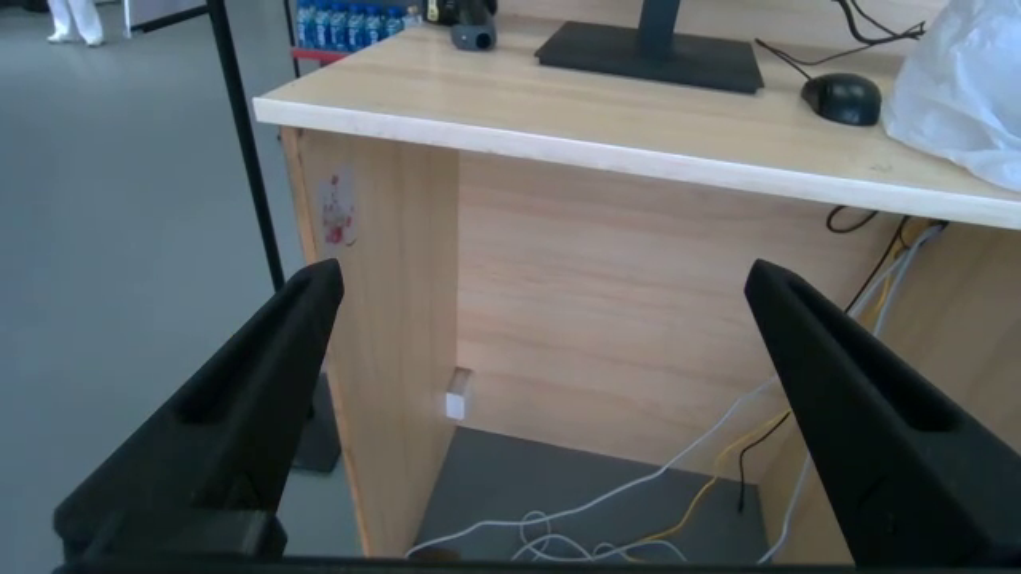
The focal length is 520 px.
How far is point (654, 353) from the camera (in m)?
1.04
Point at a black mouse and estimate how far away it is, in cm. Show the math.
Position in the image: (841, 96)
Opposite edges: (803, 90), (880, 105)
Apparent span = √((880 − 803)² + (105 − 90)²) = 78 px
True span ≈ 6.7 cm
Depth = focal length × true span / apparent span = 520 × 6.7 / 78 = 44.7 cm
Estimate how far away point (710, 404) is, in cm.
108.2
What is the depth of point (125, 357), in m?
1.48
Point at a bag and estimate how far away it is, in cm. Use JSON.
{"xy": [951, 109], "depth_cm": 37.1}
